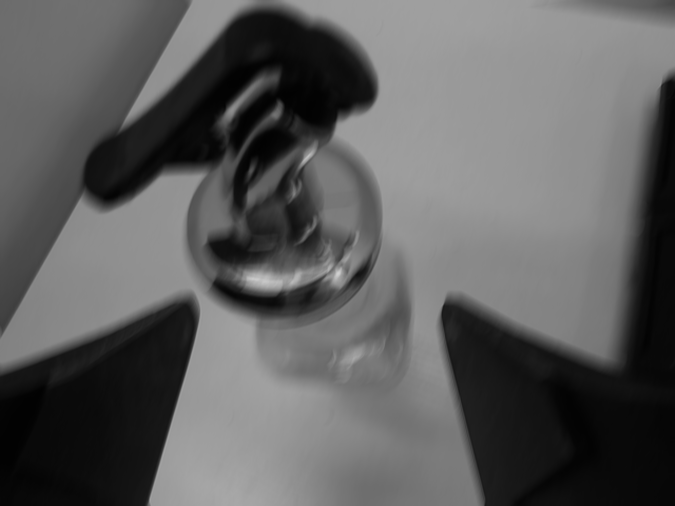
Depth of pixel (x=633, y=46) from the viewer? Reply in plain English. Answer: The estimated depth of pixel (x=633, y=46) from the camera is 373 millimeters.
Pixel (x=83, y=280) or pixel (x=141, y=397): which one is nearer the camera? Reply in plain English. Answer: Between pixel (x=83, y=280) and pixel (x=141, y=397), the one more in the foreground is pixel (x=141, y=397).
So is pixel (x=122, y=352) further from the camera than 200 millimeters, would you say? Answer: No
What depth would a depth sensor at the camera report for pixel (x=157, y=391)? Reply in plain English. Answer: The range from the camera to pixel (x=157, y=391) is 118 millimeters.
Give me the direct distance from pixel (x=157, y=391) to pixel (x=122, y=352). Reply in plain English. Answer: The distance from pixel (x=157, y=391) to pixel (x=122, y=352) is 25 millimeters.
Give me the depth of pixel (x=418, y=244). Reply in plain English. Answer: The picture puts pixel (x=418, y=244) at a depth of 336 millimeters.
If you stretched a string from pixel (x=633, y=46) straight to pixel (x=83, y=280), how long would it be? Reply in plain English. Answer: Measured in 3D, the distance from pixel (x=633, y=46) to pixel (x=83, y=280) is 539 millimeters.
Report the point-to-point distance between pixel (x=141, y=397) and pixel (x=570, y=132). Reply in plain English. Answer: The direct distance between pixel (x=141, y=397) and pixel (x=570, y=132) works out to 383 millimeters.
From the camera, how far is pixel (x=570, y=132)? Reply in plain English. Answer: In this image, the depth of pixel (x=570, y=132) is roughly 353 millimeters.
